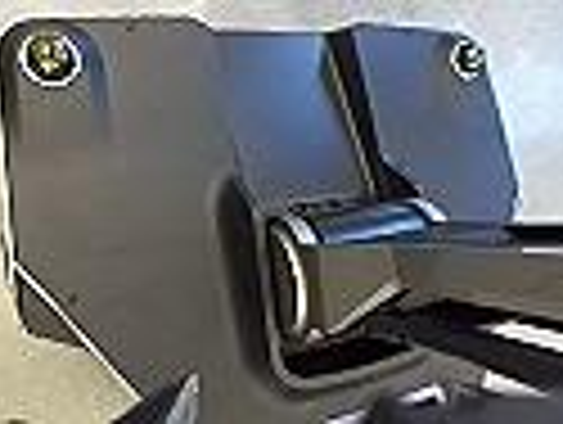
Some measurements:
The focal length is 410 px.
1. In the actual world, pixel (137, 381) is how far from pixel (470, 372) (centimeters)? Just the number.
41.5
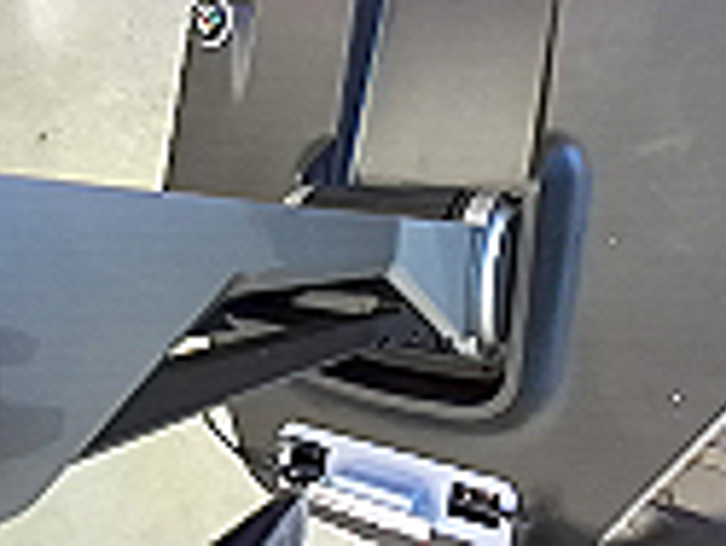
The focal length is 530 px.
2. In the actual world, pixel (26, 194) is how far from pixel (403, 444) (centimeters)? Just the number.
37.0
